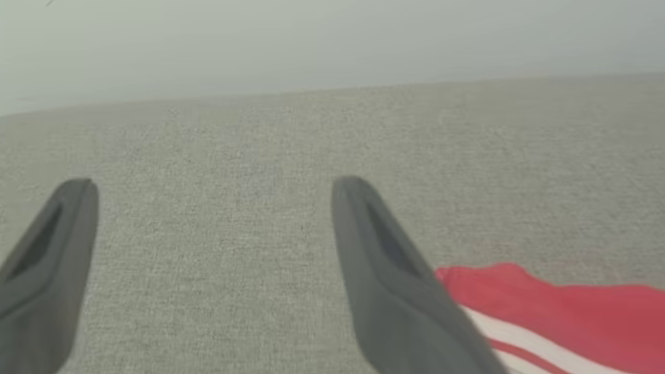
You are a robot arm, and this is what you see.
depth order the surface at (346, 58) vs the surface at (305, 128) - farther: surface at (346, 58)
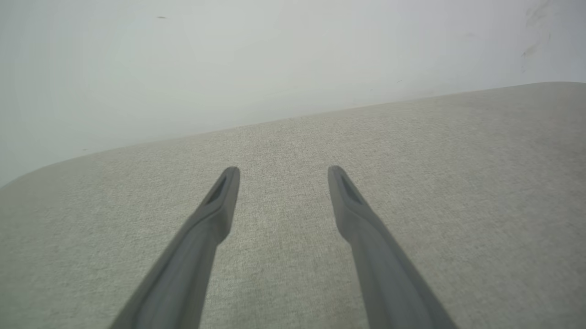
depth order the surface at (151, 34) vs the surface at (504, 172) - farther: surface at (151, 34)
